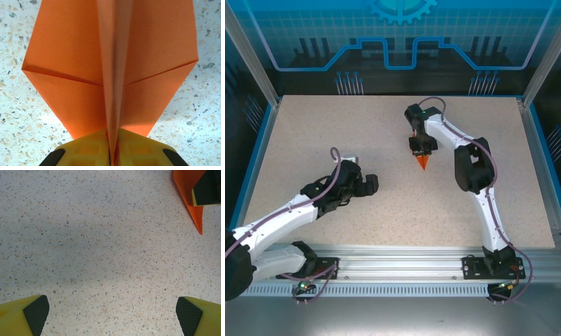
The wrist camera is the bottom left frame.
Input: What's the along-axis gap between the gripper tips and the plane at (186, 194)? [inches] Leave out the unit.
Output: 9.7
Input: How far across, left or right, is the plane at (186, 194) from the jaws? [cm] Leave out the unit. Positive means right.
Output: +15.7
